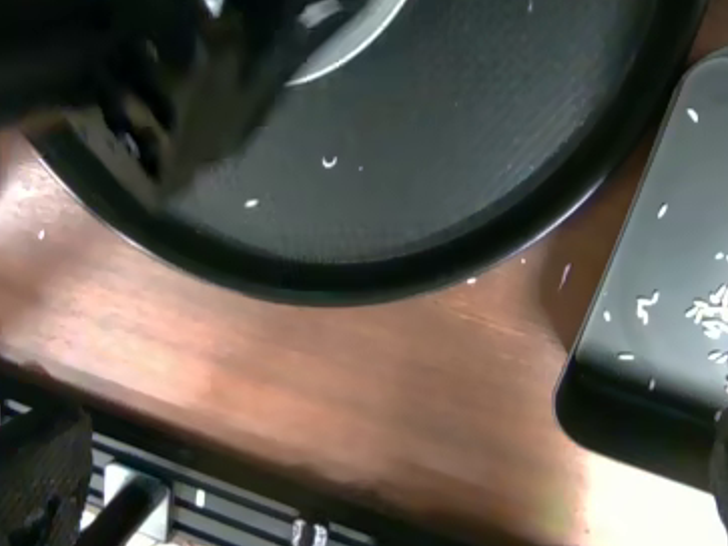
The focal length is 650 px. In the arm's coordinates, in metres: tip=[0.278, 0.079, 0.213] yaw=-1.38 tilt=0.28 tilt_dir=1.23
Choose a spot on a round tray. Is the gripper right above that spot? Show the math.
Round tray: at (566, 99)
Spot straight below the gripper: (514, 141)
Offset right in the image ≈ 0.021 m
Offset up in the image ≈ 0.020 m
Image right, in the arm's axes = (cos(yaw), sin(yaw)) = (cos(-1.38), sin(-1.38)) = (0.190, -0.982)
Image up, in the arm's axes = (-sin(yaw), cos(yaw)) = (0.982, 0.190)
Move = offset right · image right + offset up · image up = 0.021 · (0.190, -0.982) + 0.020 · (0.982, 0.190) = (0.024, -0.017) m
Goal = tip + move = (0.278, 0.079) + (0.024, -0.017) = (0.302, 0.062) m
Distance to move = √(0.024² + (-0.017)²) = 0.029 m
Lined up (within 0.02 m)? 0.029 ≥ 0.02, so no
